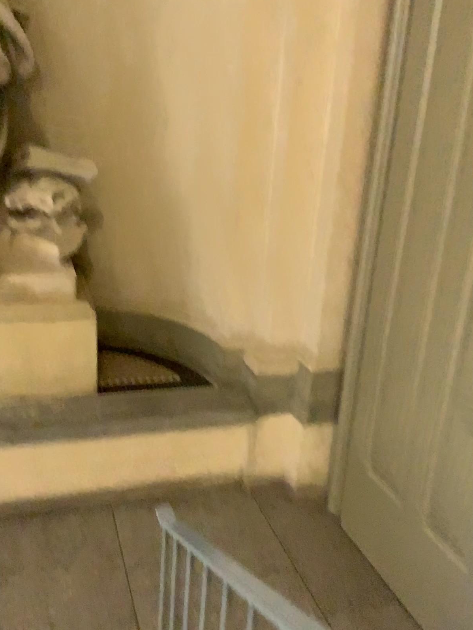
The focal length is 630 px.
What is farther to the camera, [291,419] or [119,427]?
[291,419]

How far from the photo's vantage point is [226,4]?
317cm

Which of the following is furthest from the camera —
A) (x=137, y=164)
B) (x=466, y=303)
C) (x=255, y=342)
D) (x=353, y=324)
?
(x=137, y=164)

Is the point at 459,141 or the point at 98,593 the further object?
the point at 98,593

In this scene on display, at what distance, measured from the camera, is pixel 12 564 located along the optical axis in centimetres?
273

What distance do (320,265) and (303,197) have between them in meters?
0.34

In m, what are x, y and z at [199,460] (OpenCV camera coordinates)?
(-0.20, 0.78, 3.34)

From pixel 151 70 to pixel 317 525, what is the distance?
2.61m

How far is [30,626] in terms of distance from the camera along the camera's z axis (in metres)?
2.40

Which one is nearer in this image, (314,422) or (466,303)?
(466,303)

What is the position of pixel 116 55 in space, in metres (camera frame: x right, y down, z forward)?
(-0.67, -1.46, 3.58)

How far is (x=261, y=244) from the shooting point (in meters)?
3.25

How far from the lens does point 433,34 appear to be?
7.71 ft

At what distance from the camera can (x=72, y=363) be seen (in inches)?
126

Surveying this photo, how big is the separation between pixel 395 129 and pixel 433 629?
1.99 metres

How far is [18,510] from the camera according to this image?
121 inches

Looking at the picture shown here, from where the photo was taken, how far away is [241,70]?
10.2 ft

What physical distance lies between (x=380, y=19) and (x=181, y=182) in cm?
134

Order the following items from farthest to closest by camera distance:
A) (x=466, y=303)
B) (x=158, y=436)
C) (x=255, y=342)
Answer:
(x=255, y=342) → (x=158, y=436) → (x=466, y=303)

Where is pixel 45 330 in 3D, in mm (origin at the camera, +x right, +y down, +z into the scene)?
(-935, 76, 3078)

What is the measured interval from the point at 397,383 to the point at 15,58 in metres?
2.15

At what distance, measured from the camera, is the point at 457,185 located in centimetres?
224

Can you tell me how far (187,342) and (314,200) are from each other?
3.87ft
